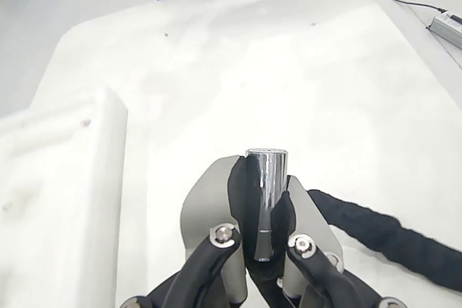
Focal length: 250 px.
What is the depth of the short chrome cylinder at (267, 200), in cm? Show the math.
Physical span ≈ 5.1 cm
Opposite edges: (267, 148), (267, 260)
Span in the image = 260 − 148 = 112 px
Distance from the camera = focal length × physical span / span in the image = 250 × 5.1 / 112 = 11.4 cm
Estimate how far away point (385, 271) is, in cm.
21.5
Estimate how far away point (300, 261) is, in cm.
8.5
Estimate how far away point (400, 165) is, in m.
0.261
